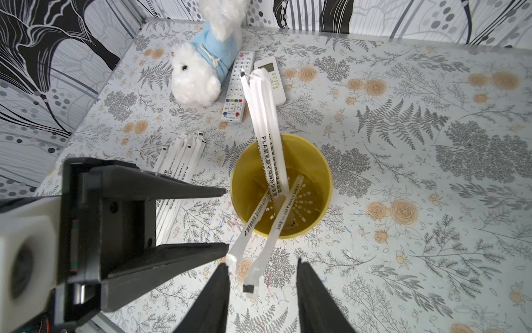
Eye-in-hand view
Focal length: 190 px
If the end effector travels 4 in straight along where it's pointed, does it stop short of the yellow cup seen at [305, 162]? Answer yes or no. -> Yes.
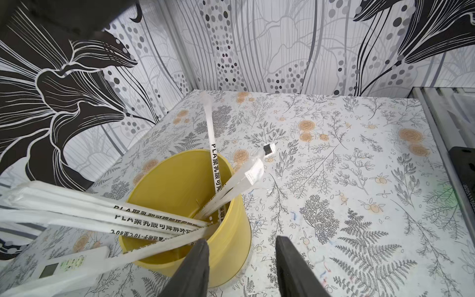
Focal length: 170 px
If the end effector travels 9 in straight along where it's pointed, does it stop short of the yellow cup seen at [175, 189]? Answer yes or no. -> No.
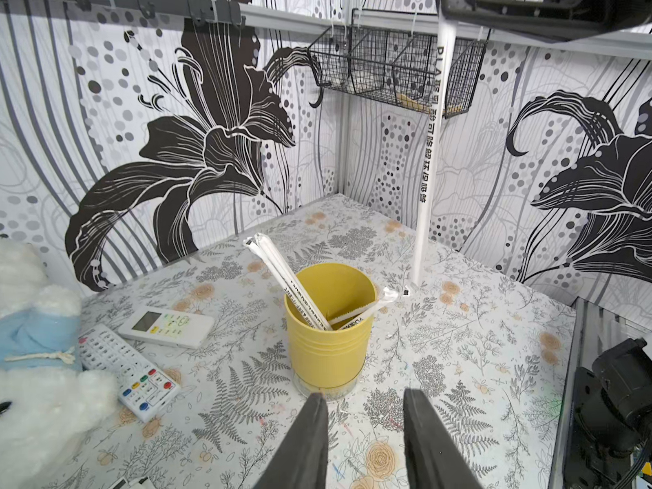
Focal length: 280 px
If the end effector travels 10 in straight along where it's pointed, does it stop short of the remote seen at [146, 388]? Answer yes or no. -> No.
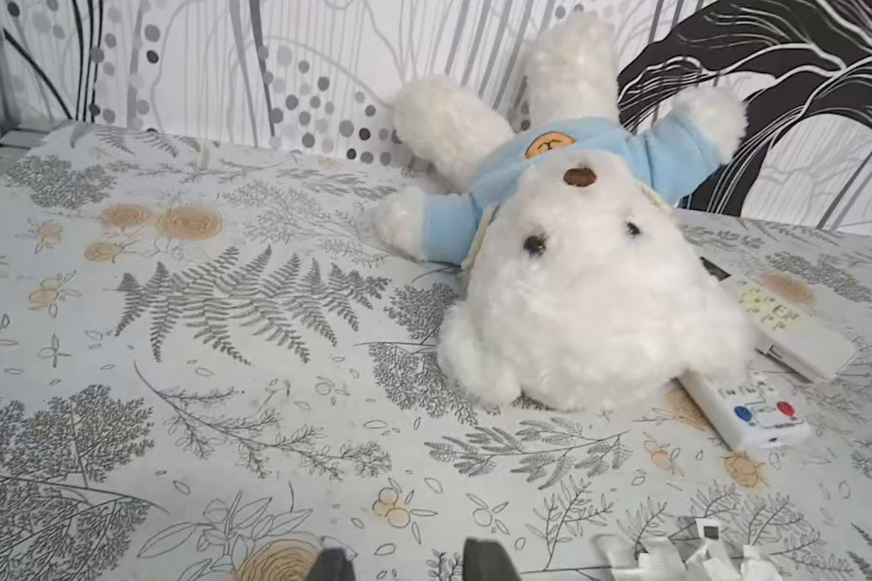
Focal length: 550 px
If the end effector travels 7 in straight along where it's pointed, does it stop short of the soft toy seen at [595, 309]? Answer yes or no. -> No.
